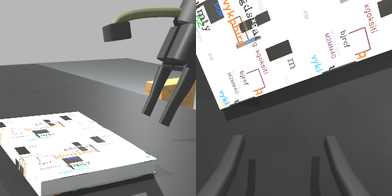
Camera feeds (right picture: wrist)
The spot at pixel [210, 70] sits 14.0 cm from the camera.
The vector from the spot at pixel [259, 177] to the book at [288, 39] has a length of 18.8 cm.
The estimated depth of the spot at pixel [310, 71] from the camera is 13.4 cm.
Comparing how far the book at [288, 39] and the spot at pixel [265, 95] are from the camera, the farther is the spot at pixel [265, 95].
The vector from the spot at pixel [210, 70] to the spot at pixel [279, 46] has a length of 8.3 cm.
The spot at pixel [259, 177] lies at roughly 18.3 cm from the camera.
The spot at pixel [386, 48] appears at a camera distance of 12.7 cm.
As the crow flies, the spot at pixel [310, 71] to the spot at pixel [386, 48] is 7.4 cm.
